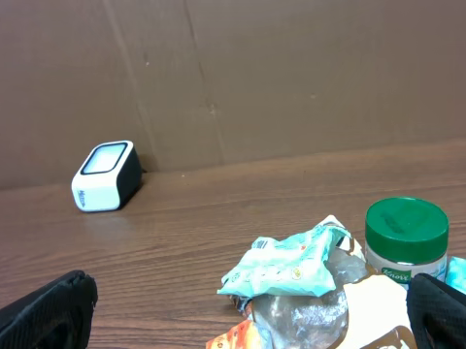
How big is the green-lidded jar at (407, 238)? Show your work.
Real size ≈ 8.0 cm
Edges: (407, 197), (407, 287)
Apparent size = 287 - 197 = 90 px
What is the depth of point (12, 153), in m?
0.72
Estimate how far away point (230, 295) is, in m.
0.30
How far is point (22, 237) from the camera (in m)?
0.52
